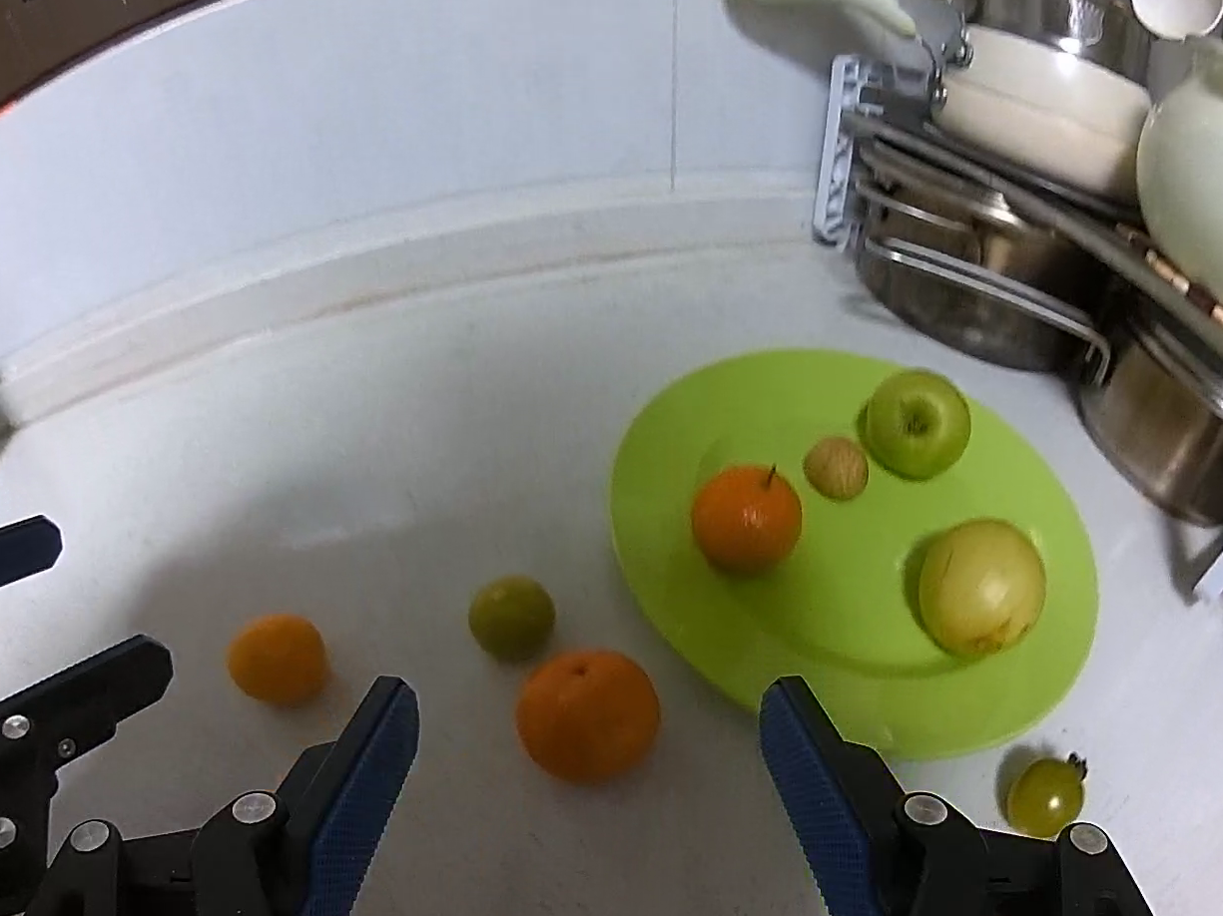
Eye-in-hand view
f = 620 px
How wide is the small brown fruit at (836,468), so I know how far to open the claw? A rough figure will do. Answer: Roughly 3 centimeters.
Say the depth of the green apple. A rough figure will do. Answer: The green apple sits about 23 centimeters away.
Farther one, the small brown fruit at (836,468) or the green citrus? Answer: I'd go with the small brown fruit.
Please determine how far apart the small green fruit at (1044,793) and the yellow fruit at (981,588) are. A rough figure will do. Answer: The distance is about 7 centimeters.
